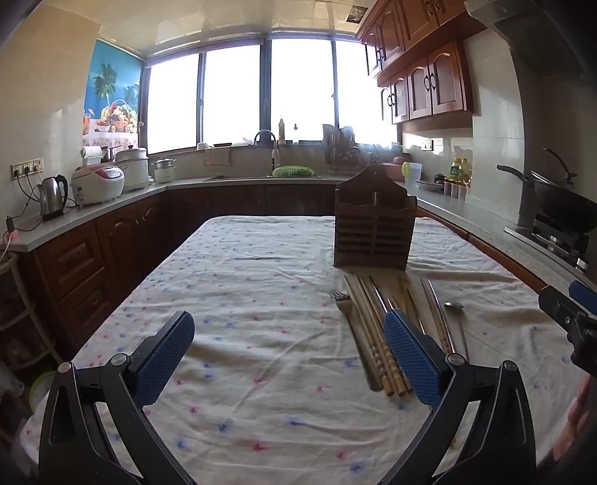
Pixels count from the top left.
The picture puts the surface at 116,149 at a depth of 1.49 m.
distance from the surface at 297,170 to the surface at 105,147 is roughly 1.56 m
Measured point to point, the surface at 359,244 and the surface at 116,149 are 2.14 m apart.
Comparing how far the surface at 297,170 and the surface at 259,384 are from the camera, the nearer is the surface at 259,384.
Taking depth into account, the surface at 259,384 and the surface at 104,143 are 2.14 m apart.
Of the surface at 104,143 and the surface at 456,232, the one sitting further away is the surface at 104,143.
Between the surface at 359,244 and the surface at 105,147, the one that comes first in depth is the surface at 359,244.
